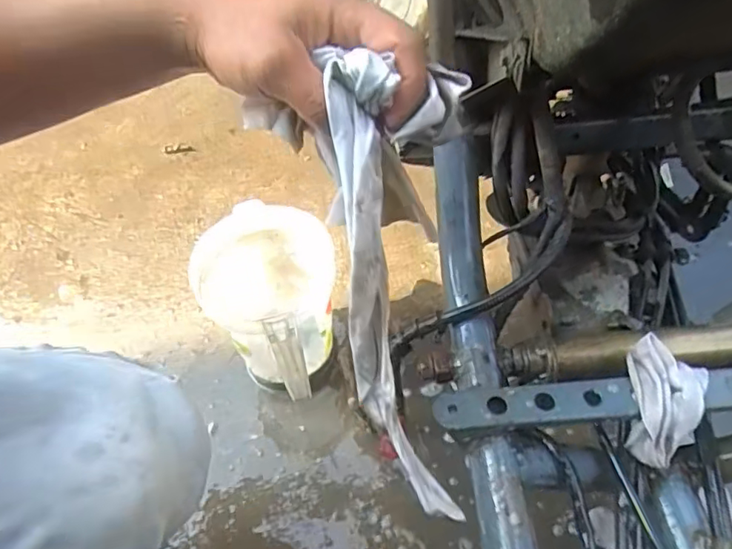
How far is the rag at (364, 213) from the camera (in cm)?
34.6
